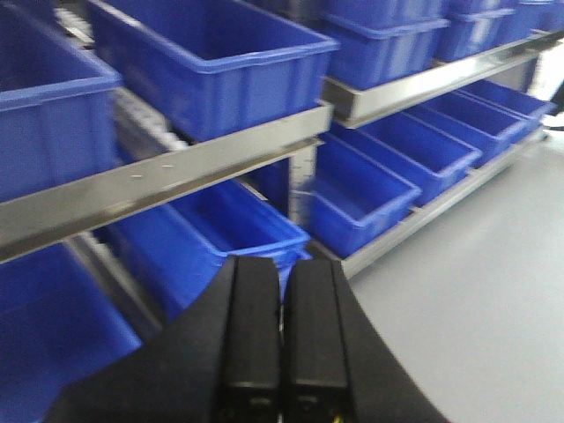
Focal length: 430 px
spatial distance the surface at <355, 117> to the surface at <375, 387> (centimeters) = 112.4
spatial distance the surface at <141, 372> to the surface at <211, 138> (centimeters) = 77.8
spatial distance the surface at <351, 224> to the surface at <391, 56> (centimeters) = 47.2
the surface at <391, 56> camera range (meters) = 1.137
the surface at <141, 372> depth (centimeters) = 7.0
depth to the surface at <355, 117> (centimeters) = 115.3
